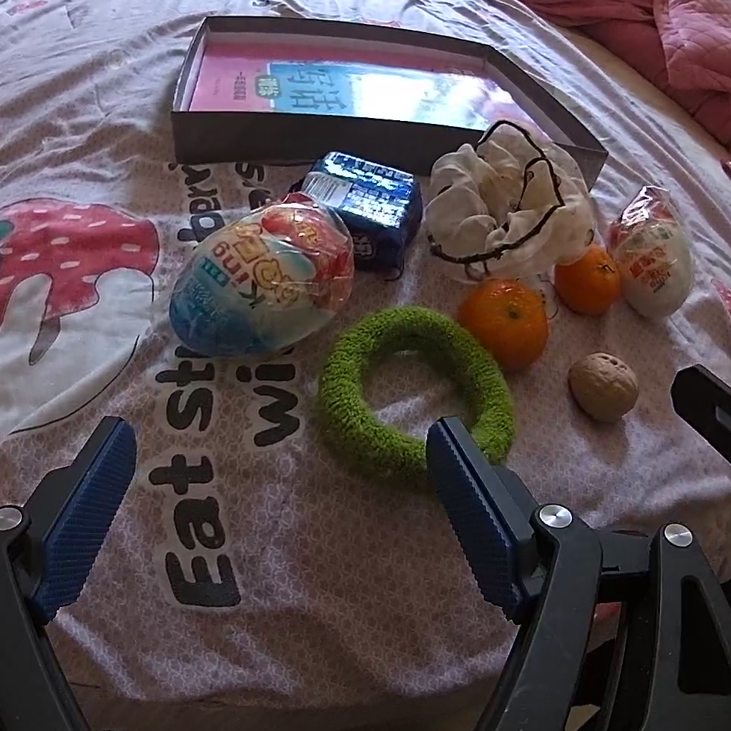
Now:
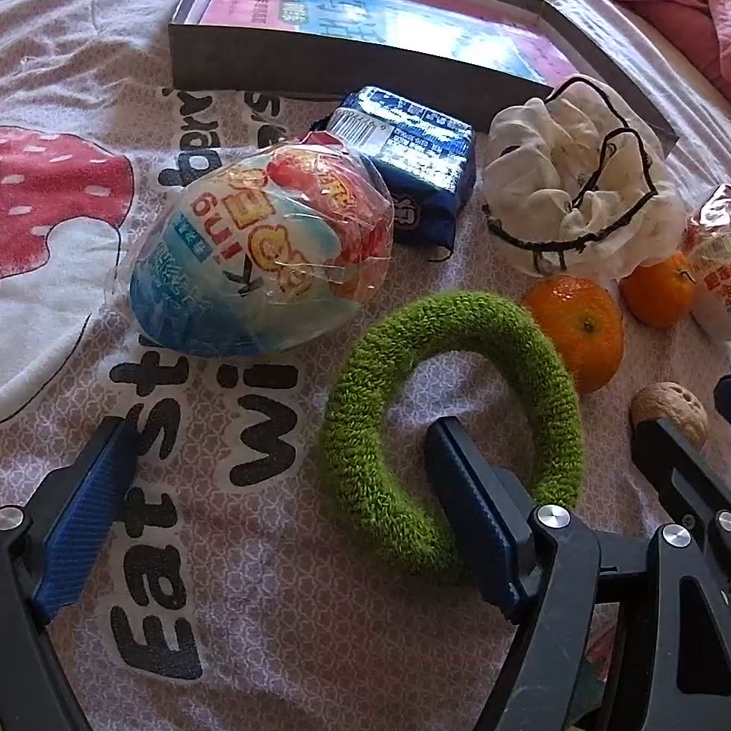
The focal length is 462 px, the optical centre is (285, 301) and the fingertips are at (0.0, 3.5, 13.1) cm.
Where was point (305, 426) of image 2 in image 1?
[304, 404]
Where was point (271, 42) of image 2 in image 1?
[252, 120]
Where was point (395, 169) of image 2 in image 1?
[353, 215]
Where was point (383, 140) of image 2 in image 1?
[344, 194]
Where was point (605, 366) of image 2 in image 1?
[529, 343]
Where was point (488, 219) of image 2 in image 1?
[431, 245]
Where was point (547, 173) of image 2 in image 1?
[476, 203]
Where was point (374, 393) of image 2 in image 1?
[350, 379]
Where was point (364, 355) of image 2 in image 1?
[339, 354]
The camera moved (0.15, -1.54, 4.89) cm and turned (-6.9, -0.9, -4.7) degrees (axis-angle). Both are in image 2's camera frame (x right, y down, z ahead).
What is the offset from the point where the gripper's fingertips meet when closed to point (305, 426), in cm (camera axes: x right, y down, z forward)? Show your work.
Same point in image 1: (304, 404)
Lens distortion: small
Without the rotation = (304, 404) rotated by (6.9, 0.9, 4.7) degrees = (305, 348)
Parallax in y = 348 - 426 = -78 px
Pixels from centre = 348 - 301 = 47 px
Depth = (focal length * move down - pixels from centre * move ahead) / parallax = (462 * (-1.54) - 47 * 4.89) / (-78) = (-711.48 - 229.83) / (-78) = -941.31 / (-78) = 12.1 cm
Right of the camera = (x - centre x) * depth / focal length = (305 - 285) * 12.1 / 462 = 0.5 cm
Down from the camera = (y - centre y) * depth / focal length = (426 - 301) * 12.1 / 462 = 3.3 cm
Offset = (right, down, depth) - fingertips = (0.5, 3.3, 12.1) - (0.0, 3.5, 13.1) = (0.5, -0.2, -1.0) cm
Between the fingers? yes
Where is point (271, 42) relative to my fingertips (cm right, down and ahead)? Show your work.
Same point in image 1: (252, 120)
Lens distortion: too large to triangulate
Depth ~ 17.7 cm
Right of the camera ~ -0.6 cm
Down from the camera ~ -11.2 cm
Offset = (right, down, depth) - fingertips = (-0.6, -11.2, 17.7) - (0.0, 3.5, 13.1) = (-0.6, -14.7, 4.6) cm
Between the fingers? no
